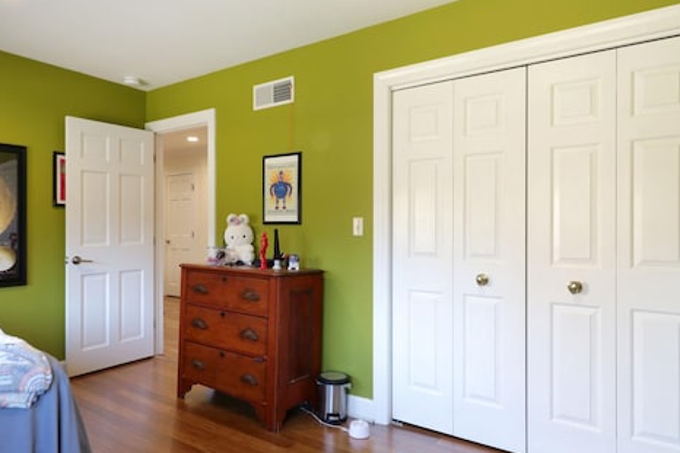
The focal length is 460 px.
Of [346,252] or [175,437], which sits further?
[346,252]

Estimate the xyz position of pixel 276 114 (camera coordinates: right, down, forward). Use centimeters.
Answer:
(-46, -80, 326)

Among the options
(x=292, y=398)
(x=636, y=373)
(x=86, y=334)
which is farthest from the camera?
(x=86, y=334)

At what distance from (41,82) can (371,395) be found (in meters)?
3.28

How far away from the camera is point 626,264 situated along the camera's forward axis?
2.19 metres

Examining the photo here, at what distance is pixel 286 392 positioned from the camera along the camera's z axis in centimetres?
271

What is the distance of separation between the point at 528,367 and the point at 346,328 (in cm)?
106

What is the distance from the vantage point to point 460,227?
2.59m

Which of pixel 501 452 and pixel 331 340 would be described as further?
pixel 331 340

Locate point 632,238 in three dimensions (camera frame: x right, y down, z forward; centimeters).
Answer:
(131, 5, 218)

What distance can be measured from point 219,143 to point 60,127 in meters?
1.24

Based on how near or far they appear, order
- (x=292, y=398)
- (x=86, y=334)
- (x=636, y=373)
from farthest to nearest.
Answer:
(x=86, y=334) → (x=292, y=398) → (x=636, y=373)

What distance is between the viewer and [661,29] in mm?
2100

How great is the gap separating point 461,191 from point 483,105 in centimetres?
47

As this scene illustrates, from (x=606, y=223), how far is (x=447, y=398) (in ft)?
4.04

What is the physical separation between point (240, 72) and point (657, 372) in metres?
3.12

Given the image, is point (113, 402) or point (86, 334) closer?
point (113, 402)

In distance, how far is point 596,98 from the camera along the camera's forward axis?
2255mm

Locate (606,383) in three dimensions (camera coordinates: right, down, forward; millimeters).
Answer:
(1231, 733, 2227)

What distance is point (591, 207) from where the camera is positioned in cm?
227

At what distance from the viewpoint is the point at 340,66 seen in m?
2.98

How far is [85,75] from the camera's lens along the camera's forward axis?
3623 mm

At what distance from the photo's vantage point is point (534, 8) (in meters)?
2.38
